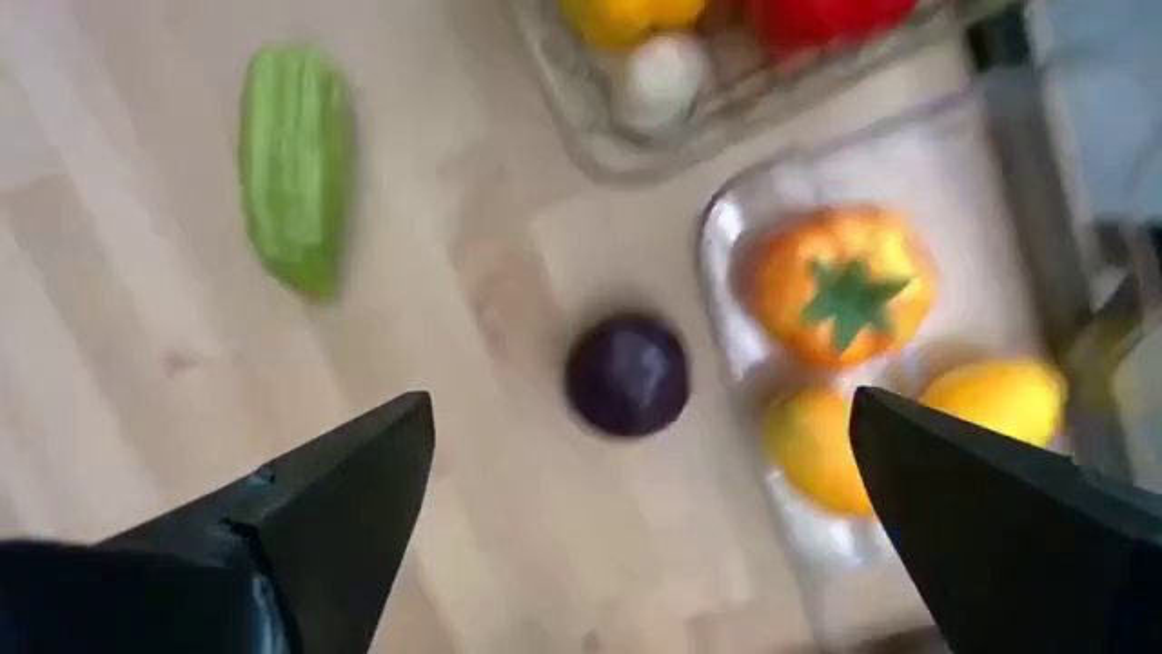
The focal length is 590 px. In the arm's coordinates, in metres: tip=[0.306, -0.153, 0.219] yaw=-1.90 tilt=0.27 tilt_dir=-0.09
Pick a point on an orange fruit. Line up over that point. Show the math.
Orange fruit: pixel (845, 287)
Where the gripper would land: (624, 329)
Offset right in the image ~ 0.097 m
Offset up in the image ~ 0.022 m
Image right, in the arm's axes = (cos(yaw), sin(yaw)) = (cos(-1.90), sin(-1.90)) = (-0.323, -0.946)
Image up, in the arm's axes = (-sin(yaw), cos(yaw)) = (0.946, -0.323)
Move = offset right * image right + offset up * image up = 0.097 * (-0.323, -0.946) + 0.022 * (0.946, -0.323) = (-0.011, -0.099) m
Goal = tip + move = (0.306, -0.153) + (-0.011, -0.099) = (0.295, -0.252) m
Distance to move = sqrt((-0.011)**2 + (-0.099)**2) = 0.100 m
Lined up already (within 0.02 m)? 0.100 >= 0.02, so no
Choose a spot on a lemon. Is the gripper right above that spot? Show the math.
Lemon: pixel (990, 400)
Where the gripper would land: (624, 329)
Offset right in the image ~ 0.179 m
Offset up in the image ~ -0.034 m
Image right, in the arm's axes = (cos(yaw), sin(yaw)) = (cos(-1.90), sin(-1.90)) = (-0.323, -0.946)
Image up, in the arm's axes = (-sin(yaw), cos(yaw)) = (0.946, -0.323)
Move = offset right * image right + offset up * image up = 0.179 * (-0.323, -0.946) + (-0.034) * (0.946, -0.323) = (-0.090, -0.158) m
Goal = tip + move = (0.306, -0.153) + (-0.090, -0.158) = (0.216, -0.311) m
Distance to move = sqrt((-0.090)**2 + (-0.158)**2) = 0.182 m
Lined up (within 0.02 m)? 0.182 >= 0.02, so no
